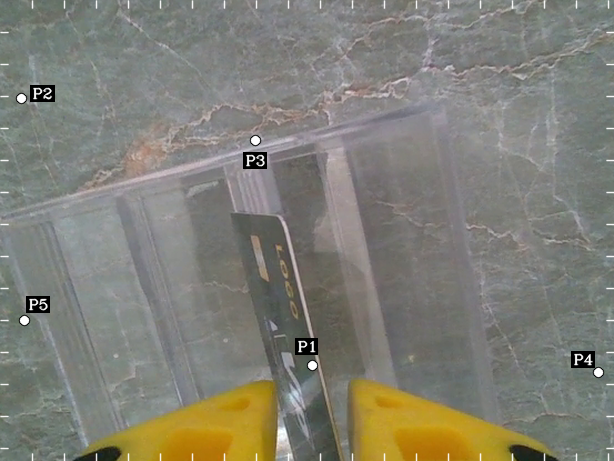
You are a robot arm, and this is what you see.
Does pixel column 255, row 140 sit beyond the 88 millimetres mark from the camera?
yes
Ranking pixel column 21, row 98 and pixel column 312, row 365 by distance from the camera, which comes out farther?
pixel column 21, row 98
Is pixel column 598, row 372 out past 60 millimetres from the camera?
yes
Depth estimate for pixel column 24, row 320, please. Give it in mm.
152 millimetres
